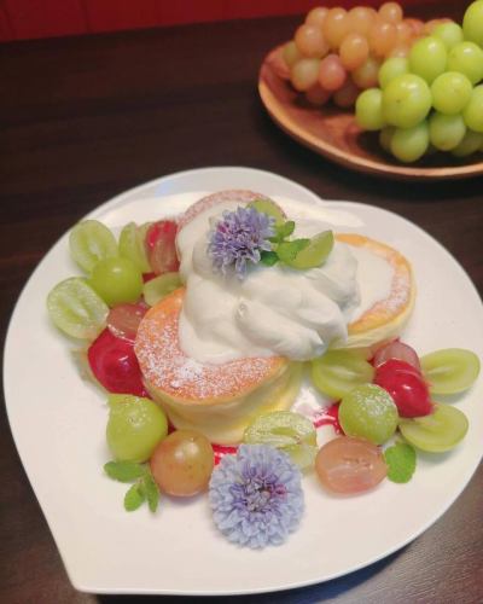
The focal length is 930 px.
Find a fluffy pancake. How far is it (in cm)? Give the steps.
Position in the image: (209, 382)
Edges: (135, 343), (287, 407)
Apparent size = √((287 − 135)² + (407 − 343)²) = 165 px
Real size ≈ 8.3 cm
Distance = focal length × real size ÷ apparent size = 930 × 8.3 ÷ 165 = 46.8 cm
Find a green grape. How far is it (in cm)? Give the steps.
Position in the image: (285, 435)
Edges: (252, 423), (316, 448)
Apparent size = √((316 − 252)² + (448 − 423)²) = 69 px
Real size ≈ 3.4 cm
Distance = focal length × real size ÷ apparent size = 930 × 3.4 ÷ 69 = 45.8 cm
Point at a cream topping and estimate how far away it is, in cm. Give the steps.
Position in the image: (271, 298)
Edges: (184, 303), (389, 289)
Apparent size = √((389 − 184)² + (303 − 289)²) = 205 px
Real size ≈ 10.4 cm
Distance = focal length × real size ÷ apparent size = 930 × 10.4 ÷ 205 = 47.2 cm
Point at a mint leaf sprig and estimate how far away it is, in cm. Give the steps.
Position in the image: (139, 485)
Edges: (114, 462), (156, 509)
Apparent size = √((156 − 114)² + (509 − 462)²) = 63 px
Real size ≈ 3.1 cm
Distance = focal length × real size ÷ apparent size = 930 × 3.1 ÷ 63 = 45.8 cm
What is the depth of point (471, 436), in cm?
46.2
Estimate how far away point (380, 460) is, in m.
0.450
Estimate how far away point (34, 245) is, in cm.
61.0
